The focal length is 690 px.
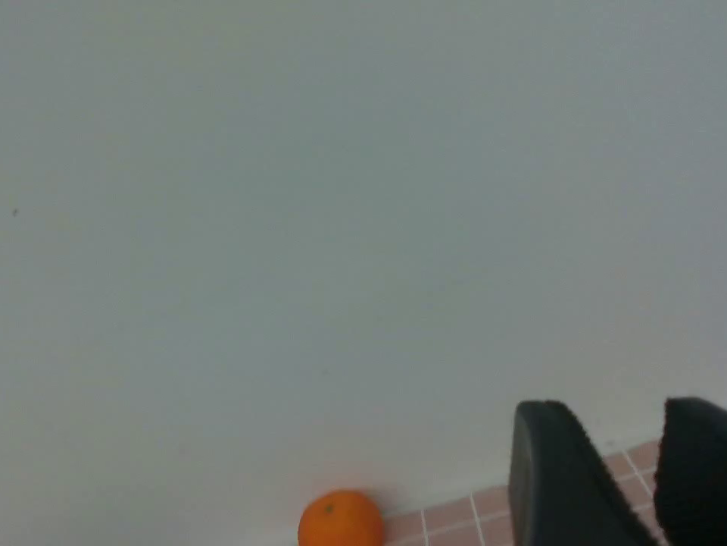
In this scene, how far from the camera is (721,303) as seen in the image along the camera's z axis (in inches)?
23.26

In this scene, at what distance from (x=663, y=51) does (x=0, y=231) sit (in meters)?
0.535

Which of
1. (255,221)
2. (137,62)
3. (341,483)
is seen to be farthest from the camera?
(341,483)

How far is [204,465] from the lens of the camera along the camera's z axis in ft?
2.101

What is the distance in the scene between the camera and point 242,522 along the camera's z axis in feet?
2.177

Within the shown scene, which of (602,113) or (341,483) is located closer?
(602,113)

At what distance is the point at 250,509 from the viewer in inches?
25.92

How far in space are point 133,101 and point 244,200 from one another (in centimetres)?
11.1

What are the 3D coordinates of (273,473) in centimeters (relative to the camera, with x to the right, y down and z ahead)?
(-8.6, 19.0, 64.4)

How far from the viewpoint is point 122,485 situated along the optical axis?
647 millimetres

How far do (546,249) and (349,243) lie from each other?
0.162m

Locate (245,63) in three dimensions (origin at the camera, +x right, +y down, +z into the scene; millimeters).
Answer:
(-88, -156, 514)

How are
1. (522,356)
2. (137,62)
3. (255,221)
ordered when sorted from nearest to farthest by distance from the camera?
(137,62) < (255,221) < (522,356)

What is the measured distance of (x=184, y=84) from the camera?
0.518 meters

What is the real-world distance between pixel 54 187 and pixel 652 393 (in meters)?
0.537

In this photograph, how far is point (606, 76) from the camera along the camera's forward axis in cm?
52.6

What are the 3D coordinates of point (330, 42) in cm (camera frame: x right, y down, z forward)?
(-2.4, -17.0, 51.0)

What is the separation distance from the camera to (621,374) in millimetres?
612

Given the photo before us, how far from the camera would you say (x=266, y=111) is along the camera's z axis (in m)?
0.526

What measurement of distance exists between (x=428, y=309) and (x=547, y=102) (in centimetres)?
19.0

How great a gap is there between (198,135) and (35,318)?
0.717ft

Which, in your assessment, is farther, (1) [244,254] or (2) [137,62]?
(1) [244,254]

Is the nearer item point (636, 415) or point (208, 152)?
point (208, 152)
